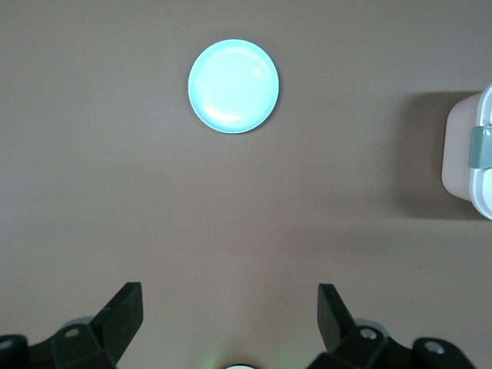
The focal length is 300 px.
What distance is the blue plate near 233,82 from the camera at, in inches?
Somewhere near 24.1 inches.
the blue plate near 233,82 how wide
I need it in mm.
Close to 184 millimeters.
